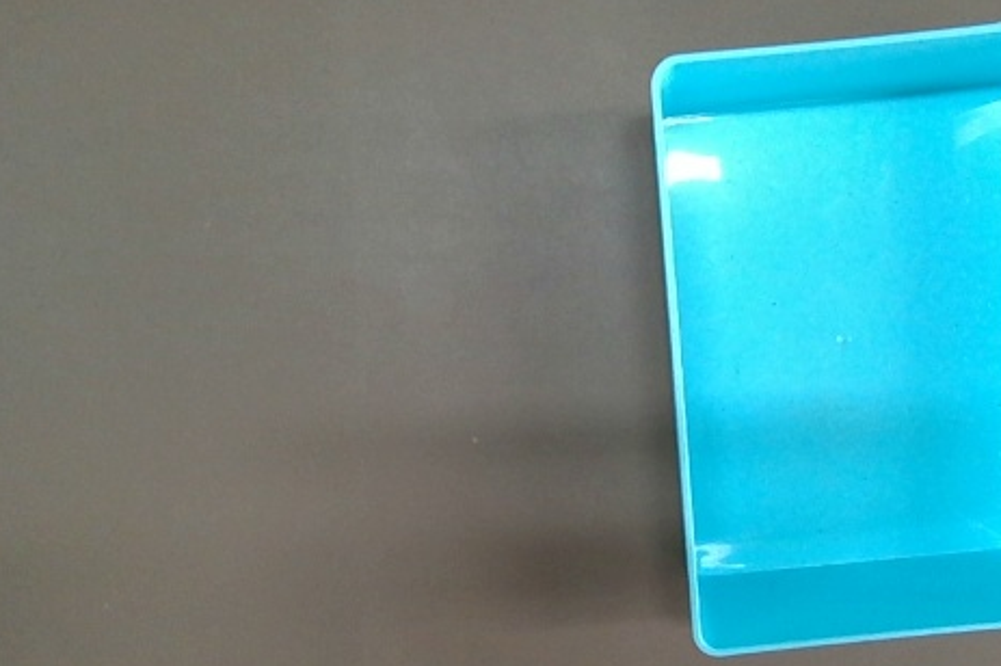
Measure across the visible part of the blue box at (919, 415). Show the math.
Real span ≈ 31.7 cm
Edge pixels: (891, 37), (936, 632)
Apparent span = √((936 - 891)² + (632 - 37)²) = 597 px
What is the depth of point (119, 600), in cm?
56.6
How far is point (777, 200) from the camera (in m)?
0.519
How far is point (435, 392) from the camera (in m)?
0.541
